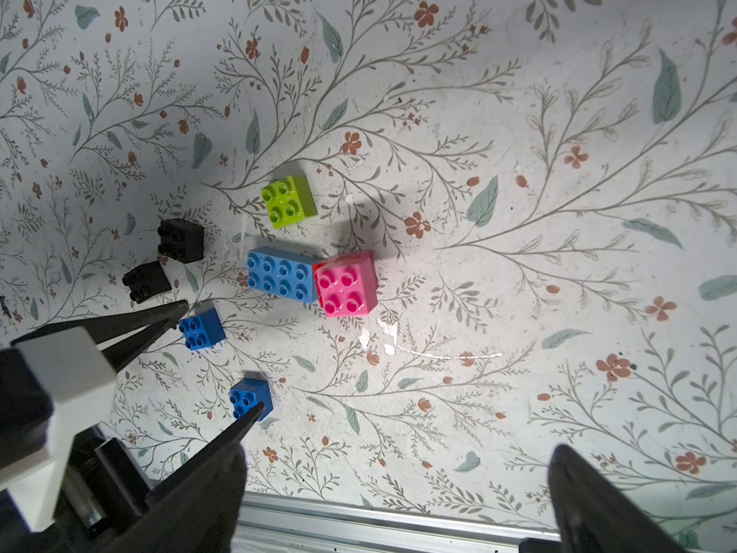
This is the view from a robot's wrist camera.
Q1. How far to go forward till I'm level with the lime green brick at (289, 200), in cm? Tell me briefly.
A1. 18.8 cm more.

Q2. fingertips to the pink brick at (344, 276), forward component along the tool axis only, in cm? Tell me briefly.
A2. Still 12.2 cm.

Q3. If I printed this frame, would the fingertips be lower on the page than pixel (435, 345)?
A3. Yes.

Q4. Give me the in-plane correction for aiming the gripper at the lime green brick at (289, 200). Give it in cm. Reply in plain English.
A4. 8.9 cm left and 2.2 cm up to line up with the lime green brick at (289, 200).

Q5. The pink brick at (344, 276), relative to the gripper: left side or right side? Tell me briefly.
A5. From what I can see, left.

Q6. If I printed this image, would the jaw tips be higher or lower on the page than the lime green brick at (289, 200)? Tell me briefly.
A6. The jaw tips are lower in the image.

